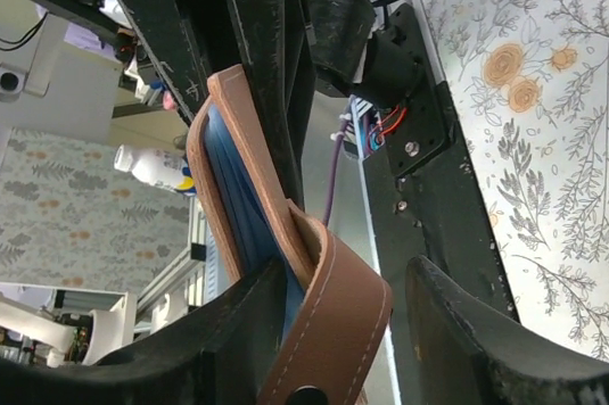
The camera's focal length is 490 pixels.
[request] In this image, is the strap near [334, 337] less than 0.02 meters from the tips of the fingers?
[reply] No
